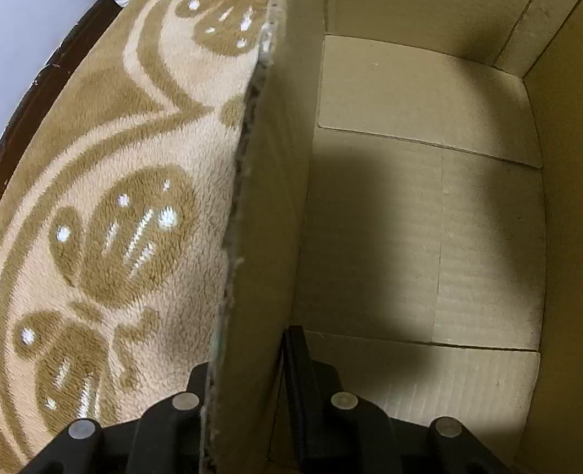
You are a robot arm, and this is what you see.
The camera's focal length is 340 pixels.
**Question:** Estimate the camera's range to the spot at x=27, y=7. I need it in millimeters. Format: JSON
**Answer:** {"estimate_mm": 547}

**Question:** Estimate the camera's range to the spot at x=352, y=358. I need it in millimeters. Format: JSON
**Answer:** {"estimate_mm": 146}

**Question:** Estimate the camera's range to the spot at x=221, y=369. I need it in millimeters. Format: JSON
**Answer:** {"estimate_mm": 52}

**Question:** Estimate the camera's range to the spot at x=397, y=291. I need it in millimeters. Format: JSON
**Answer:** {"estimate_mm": 151}

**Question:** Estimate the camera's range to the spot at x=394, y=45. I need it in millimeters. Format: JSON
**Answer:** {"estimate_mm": 175}

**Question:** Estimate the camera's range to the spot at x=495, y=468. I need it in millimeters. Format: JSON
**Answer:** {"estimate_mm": 51}

